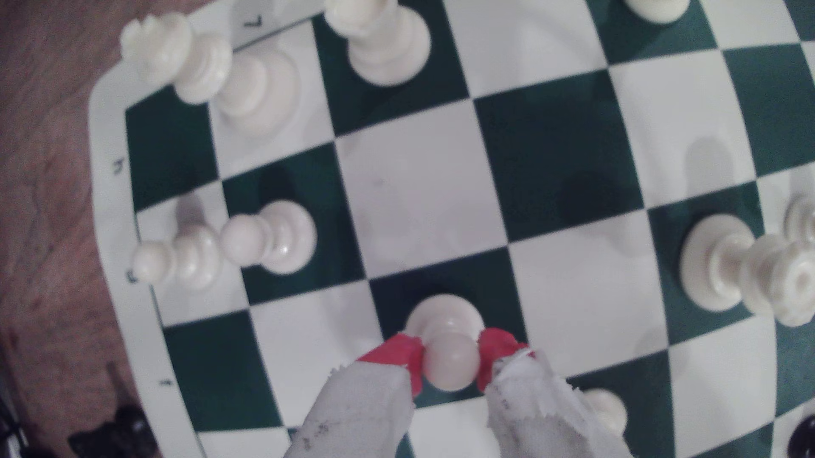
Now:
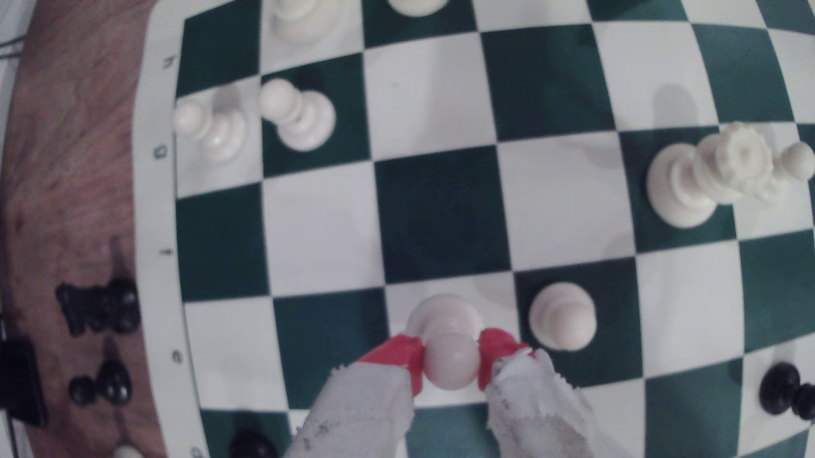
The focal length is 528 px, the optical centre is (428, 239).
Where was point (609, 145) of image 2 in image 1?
[638, 228]
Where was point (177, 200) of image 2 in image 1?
[164, 329]
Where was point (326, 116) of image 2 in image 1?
[304, 231]
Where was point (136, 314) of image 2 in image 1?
[150, 439]
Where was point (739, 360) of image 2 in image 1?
[769, 425]
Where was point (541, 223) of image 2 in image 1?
[568, 328]
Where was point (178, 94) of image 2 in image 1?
[137, 207]
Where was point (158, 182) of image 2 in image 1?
[140, 309]
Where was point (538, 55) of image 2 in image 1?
[547, 122]
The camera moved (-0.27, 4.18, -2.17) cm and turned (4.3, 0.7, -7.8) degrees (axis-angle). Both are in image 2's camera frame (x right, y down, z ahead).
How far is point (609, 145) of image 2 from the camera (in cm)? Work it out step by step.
In image 1: (638, 228)
Lens distortion: too large to triangulate
Depth by eye ~ 14.7 cm
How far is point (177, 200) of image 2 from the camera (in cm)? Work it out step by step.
In image 1: (164, 329)
Lens distortion: too large to triangulate
Depth by eye ~ 16.7 cm
